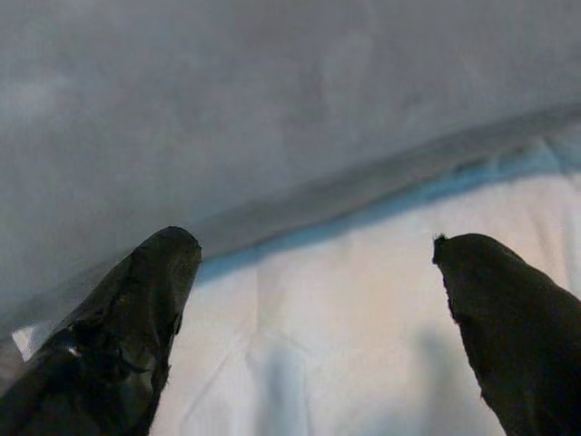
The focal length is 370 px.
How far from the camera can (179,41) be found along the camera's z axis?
16.2cm

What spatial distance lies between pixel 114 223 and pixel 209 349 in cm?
9.1

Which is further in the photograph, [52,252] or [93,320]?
[52,252]

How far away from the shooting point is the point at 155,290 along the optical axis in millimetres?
76

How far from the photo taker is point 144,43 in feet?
0.542

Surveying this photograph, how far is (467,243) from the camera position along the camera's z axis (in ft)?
0.300

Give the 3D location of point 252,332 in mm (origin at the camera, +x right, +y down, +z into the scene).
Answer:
(-20, 65, 212)

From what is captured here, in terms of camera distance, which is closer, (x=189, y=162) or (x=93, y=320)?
(x=93, y=320)

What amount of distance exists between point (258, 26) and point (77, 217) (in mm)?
117

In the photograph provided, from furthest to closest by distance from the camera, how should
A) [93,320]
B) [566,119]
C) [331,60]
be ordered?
1. [566,119]
2. [331,60]
3. [93,320]

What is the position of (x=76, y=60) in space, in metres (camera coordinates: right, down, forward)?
(-0.095, -0.071, 0.167)

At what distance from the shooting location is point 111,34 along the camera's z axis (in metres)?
0.166

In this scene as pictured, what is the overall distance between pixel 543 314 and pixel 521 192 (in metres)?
0.189

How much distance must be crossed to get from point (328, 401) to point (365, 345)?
0.107 ft

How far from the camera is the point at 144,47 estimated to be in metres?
0.165

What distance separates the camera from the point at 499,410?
0.248 ft

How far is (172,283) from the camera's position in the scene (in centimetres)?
8.3

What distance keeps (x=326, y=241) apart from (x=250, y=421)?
0.108 m

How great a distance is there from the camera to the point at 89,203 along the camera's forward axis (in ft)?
0.558

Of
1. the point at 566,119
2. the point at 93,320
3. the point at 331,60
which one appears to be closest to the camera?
the point at 93,320

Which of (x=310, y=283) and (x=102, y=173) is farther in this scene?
(x=310, y=283)

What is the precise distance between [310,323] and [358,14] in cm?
15.5

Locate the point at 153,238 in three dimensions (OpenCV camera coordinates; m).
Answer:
(-0.033, 0.005, 0.093)
